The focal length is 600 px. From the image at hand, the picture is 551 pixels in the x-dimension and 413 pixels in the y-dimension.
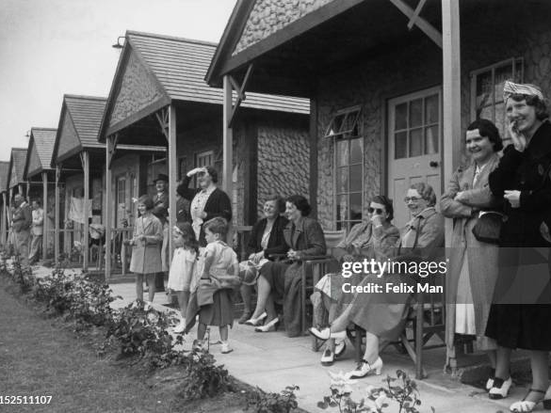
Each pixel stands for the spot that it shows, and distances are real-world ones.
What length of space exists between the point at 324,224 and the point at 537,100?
17.5ft

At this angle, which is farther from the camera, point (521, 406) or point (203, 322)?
point (203, 322)

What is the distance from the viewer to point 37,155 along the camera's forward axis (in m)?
20.8

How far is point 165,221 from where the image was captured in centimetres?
1028

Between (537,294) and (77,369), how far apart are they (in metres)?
3.76

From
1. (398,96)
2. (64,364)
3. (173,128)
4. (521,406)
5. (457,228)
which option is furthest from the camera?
(173,128)

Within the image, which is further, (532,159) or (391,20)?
(391,20)

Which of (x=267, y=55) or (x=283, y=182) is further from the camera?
(x=283, y=182)

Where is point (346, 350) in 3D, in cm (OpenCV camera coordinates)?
(68, 138, 579)

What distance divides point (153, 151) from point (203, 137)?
3283 millimetres

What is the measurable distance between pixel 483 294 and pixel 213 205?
13.3ft

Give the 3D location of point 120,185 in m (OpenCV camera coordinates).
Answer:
(-4.57, -0.61, 17.79)

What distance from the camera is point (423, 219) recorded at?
5.07m

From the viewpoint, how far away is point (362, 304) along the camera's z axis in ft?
16.0

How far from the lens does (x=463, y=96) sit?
6473mm

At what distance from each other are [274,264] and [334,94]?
306 cm

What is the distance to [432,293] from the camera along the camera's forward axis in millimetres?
4899

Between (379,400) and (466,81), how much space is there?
458 centimetres

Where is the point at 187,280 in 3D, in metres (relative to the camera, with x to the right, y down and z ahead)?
(-0.98, 0.83, 6.75)

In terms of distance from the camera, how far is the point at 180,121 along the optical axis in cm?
1262

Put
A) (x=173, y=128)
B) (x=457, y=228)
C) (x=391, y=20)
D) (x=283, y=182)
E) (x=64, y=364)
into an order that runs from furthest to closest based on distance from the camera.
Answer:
(x=283, y=182) → (x=173, y=128) → (x=391, y=20) → (x=64, y=364) → (x=457, y=228)

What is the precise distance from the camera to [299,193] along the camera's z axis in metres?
11.6

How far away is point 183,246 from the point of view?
22.2ft
